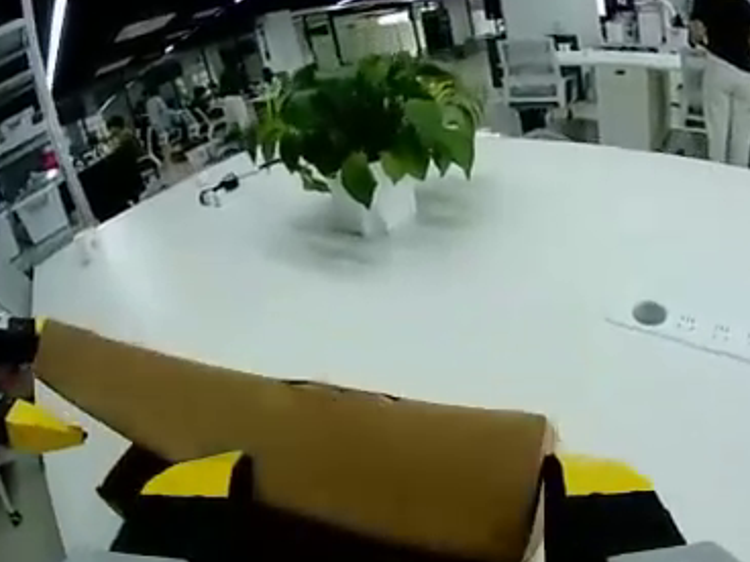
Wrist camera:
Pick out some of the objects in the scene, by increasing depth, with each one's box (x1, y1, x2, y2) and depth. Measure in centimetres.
- green potted plant: [253, 53, 481, 234]; 58.0 cm
- metal shelf: [12, 222, 77, 271]; 153.0 cm
- white office chair: [664, 49, 707, 159]; 219.6 cm
- white office chair: [499, 39, 567, 110]; 288.3 cm

